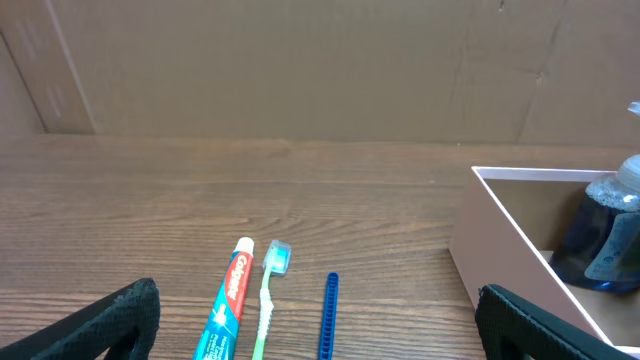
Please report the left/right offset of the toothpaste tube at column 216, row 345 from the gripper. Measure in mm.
78 mm left
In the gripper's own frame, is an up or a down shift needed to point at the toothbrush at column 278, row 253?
down
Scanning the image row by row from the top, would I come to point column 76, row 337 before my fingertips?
no
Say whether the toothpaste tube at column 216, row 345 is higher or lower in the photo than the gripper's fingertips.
lower
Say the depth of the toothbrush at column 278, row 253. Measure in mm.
approx. 332 mm
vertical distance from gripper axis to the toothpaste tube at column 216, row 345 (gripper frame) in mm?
146 mm down
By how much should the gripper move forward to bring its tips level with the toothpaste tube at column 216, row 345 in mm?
approx. 93 mm
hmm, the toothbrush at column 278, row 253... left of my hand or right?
left
